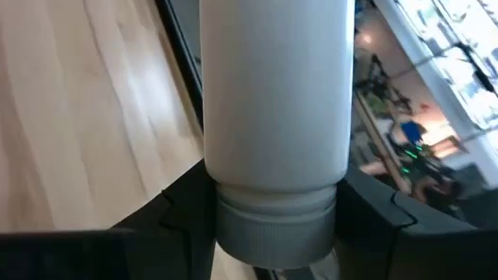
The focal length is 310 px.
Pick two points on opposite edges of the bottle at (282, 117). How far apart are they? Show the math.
Real span ~ 4.0 cm
Edges: (204, 117), (349, 117)
Span in pixels = 349 - 204 = 145 px
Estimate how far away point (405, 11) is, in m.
4.014
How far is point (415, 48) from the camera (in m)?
3.858
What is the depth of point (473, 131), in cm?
335.6
